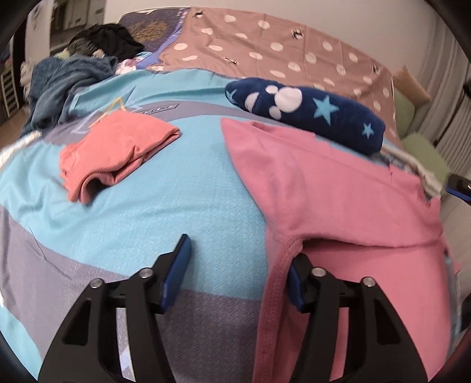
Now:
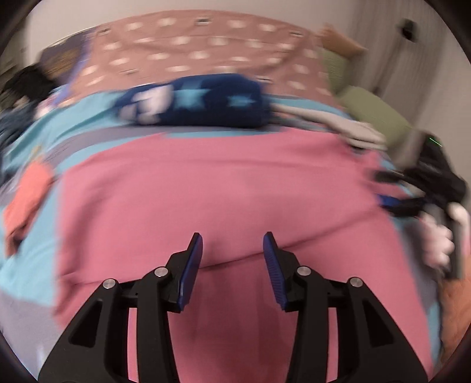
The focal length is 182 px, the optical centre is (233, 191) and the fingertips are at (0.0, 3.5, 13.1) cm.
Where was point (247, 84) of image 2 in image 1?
[372, 118]
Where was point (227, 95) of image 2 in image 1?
[363, 123]
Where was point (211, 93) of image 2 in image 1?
[340, 112]
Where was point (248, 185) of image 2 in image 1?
[389, 203]
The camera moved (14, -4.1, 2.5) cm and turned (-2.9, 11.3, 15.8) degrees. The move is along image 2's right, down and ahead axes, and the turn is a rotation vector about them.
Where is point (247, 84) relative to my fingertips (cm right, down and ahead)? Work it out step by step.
In image 1: (372, 118)
Lens distortion: too large to triangulate
Depth by eye ≈ 25.7 cm
Right of the camera ≈ 2.2 cm
Down from the camera ≈ -17.2 cm
Offset = (right, down, depth) - fingertips = (2.2, -17.2, 25.7) - (0.0, 3.5, 13.1) = (2.2, -20.7, 12.6) cm
Is that point where the fingertips would close? no
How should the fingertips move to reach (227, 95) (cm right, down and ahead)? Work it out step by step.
In image 1: (363, 123)
Lens distortion: too large to triangulate
Depth by eye ≈ 26.4 cm
Right of the camera ≈ -1.0 cm
Down from the camera ≈ -15.4 cm
Offset = (right, down, depth) - fingertips = (-1.0, -15.4, 26.4) - (0.0, 3.5, 13.1) = (-1.0, -18.9, 13.3) cm
Is that point where the fingertips would close? no
